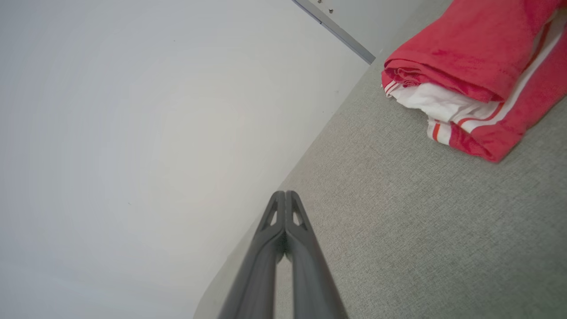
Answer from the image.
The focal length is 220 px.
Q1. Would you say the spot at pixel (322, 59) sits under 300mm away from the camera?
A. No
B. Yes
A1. A

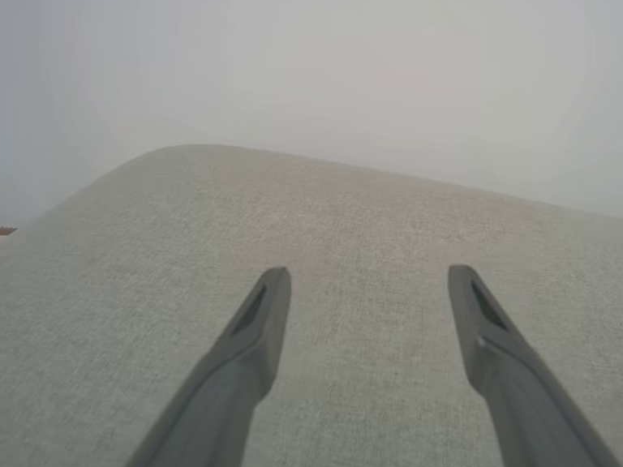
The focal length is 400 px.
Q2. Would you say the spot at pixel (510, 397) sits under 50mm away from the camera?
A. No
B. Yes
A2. A

